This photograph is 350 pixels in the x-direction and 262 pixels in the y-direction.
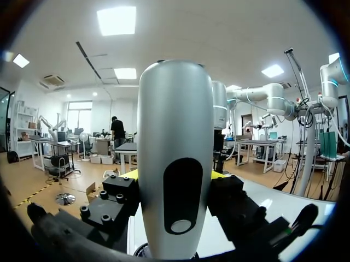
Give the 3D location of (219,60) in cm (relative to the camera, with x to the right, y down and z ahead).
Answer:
(100.9, -152.9, 216.5)

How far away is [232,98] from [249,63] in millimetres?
2268

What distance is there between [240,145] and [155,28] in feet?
11.72

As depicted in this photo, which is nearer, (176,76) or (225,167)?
(176,76)

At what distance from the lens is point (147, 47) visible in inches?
71.27

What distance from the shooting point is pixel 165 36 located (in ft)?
4.97

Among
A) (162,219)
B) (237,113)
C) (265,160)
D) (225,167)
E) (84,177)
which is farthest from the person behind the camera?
(237,113)

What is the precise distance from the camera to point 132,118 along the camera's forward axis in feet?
15.68

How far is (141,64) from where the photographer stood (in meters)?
2.41

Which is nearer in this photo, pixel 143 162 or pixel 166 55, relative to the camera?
pixel 143 162

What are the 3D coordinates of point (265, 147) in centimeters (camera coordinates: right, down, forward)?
(296.3, 63.6, 284.4)

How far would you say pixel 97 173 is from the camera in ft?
7.05

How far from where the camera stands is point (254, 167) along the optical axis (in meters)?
2.57

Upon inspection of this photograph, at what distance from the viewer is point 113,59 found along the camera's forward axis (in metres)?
2.02

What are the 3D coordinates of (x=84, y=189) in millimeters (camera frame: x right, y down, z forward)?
(-1543, 1069, 1309)

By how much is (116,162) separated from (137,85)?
2588mm

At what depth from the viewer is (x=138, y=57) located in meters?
2.11

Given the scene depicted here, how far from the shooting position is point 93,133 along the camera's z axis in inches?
163.58

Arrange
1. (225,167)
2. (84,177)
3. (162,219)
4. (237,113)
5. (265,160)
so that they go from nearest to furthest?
(162,219), (84,177), (265,160), (225,167), (237,113)

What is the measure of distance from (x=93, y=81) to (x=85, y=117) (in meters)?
2.31

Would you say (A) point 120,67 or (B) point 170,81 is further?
(A) point 120,67

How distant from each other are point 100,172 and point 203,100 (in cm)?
305.2

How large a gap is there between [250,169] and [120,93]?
5120 millimetres
